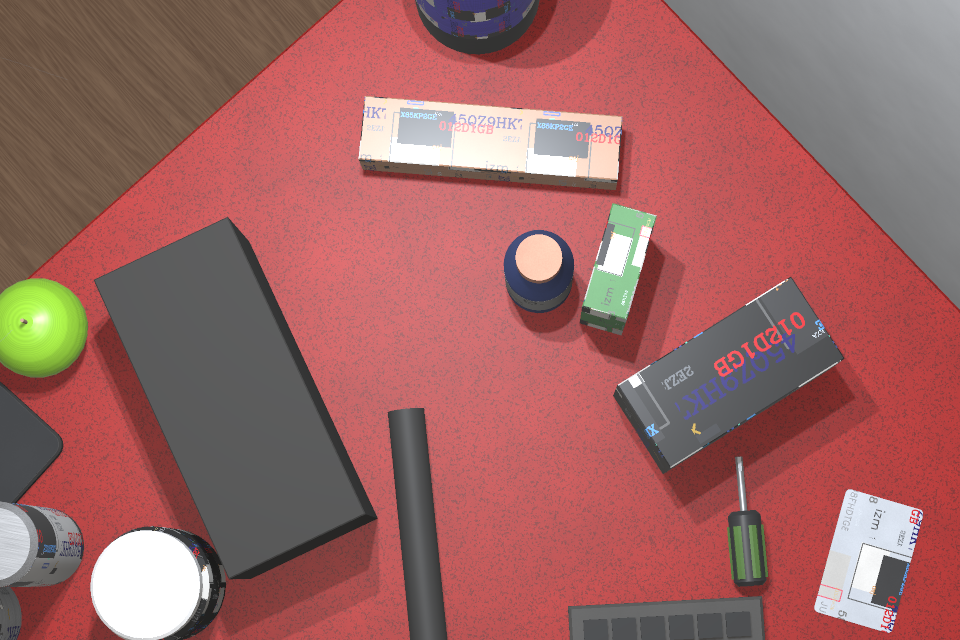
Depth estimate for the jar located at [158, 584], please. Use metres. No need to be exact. 1.3 meters.
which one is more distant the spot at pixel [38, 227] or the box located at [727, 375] The spot at pixel [38, 227].
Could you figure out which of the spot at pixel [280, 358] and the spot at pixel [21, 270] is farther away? The spot at pixel [21, 270].
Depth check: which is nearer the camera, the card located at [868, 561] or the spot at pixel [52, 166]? The card located at [868, 561].
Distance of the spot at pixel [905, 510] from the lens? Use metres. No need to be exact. 1.4 meters.
